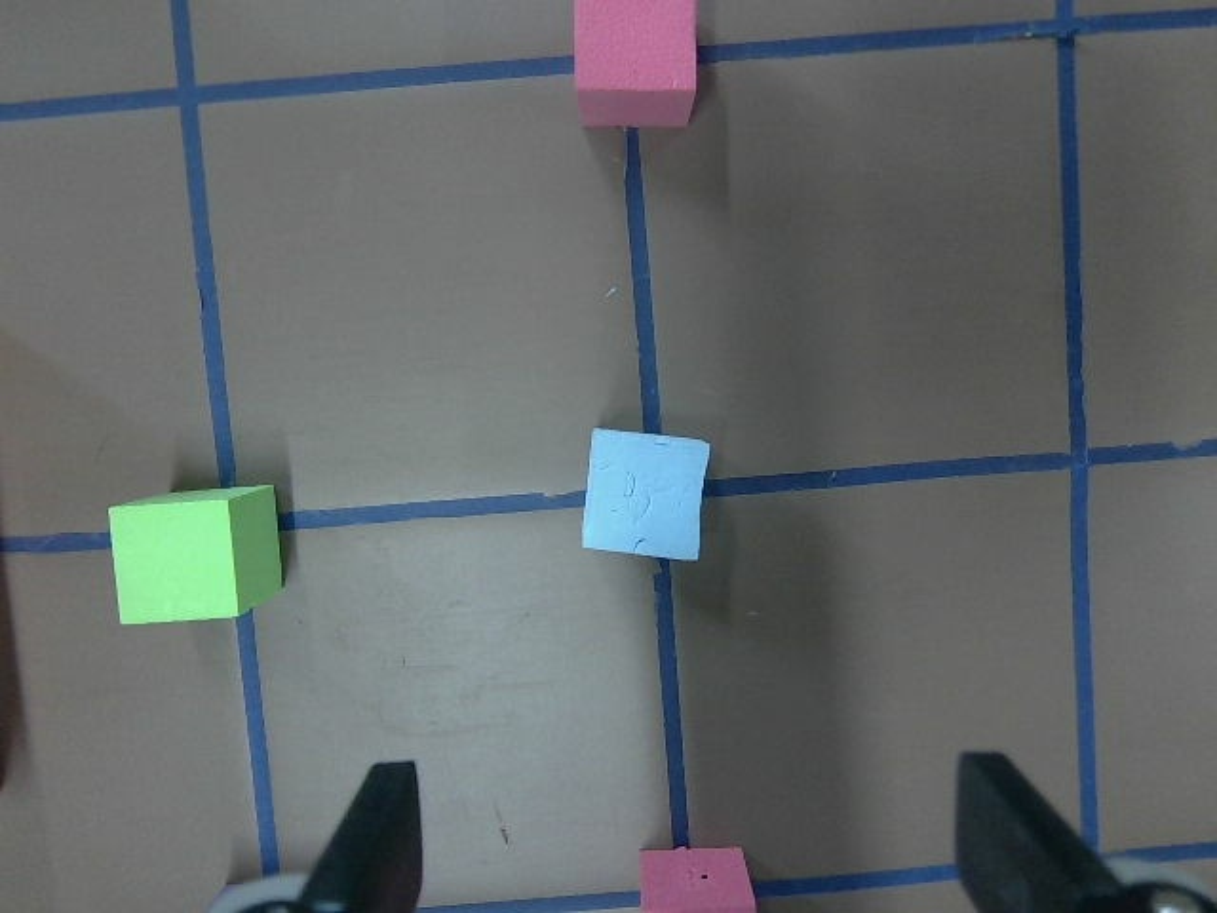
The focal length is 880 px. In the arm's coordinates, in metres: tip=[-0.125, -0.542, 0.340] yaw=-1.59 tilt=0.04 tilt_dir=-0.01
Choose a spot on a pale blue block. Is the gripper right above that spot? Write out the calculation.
Pale blue block: pixel (643, 476)
Going straight down, the gripper lands at: (638, 532)
Error right in the image ~ 0.002 m
Error up in the image ~ 0.029 m
Image right, in the arm's axes = (cos(yaw), sin(yaw)) = (cos(-1.59), sin(-1.59)) = (-0.019, -1.000)
Image up, in the arm's axes = (-sin(yaw), cos(yaw)) = (1.000, -0.019)
Move = error right * image right + error up * image up = 0.002 * (-0.019, -1.000) + 0.029 * (1.000, -0.019) = (0.029, -0.003) m
Goal = tip + move = (-0.125, -0.542) + (0.029, -0.003) = (-0.096, -0.545) m
Distance to move = sqrt(0.029**2 + (-0.003)**2) = 0.029 m
Lined up (within 0.02 m)? 0.029 >= 0.02, so no
